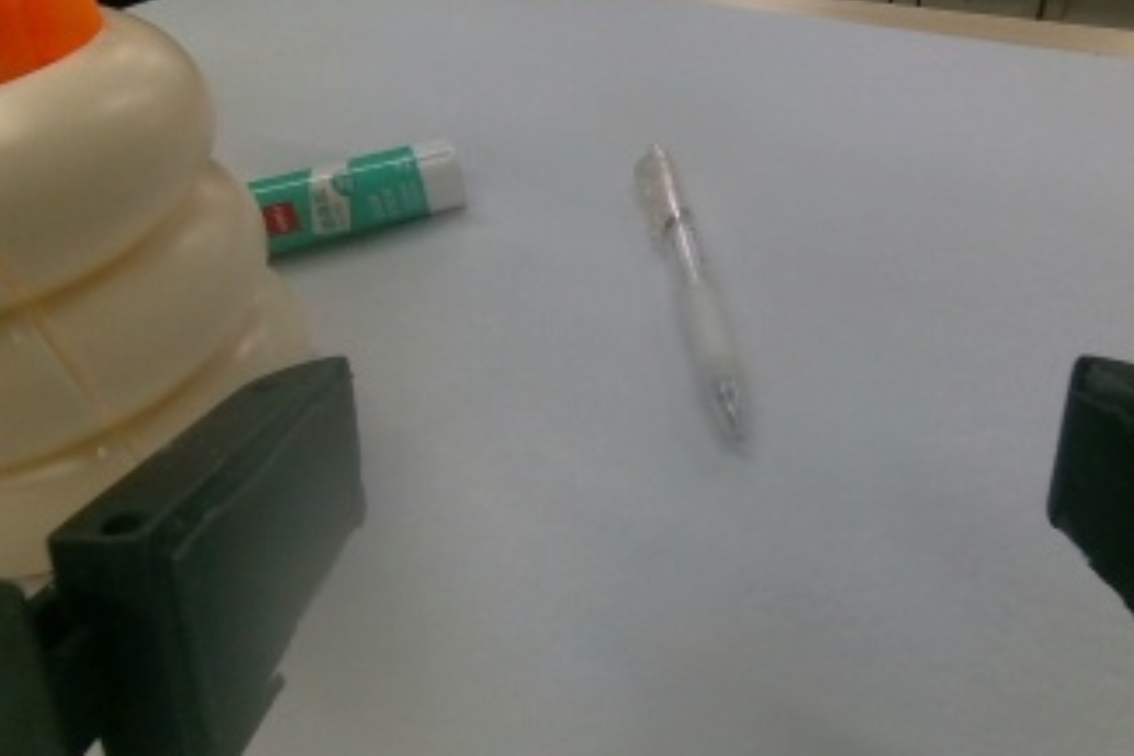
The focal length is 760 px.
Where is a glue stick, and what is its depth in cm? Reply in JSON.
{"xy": [362, 194], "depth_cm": 25.9}
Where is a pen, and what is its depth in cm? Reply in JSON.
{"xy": [694, 292], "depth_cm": 21.9}
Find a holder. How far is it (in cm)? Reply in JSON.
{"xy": [54, 267], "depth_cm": 13.3}
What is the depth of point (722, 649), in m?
0.15
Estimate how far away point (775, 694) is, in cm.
13.9
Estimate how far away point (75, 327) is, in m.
0.14
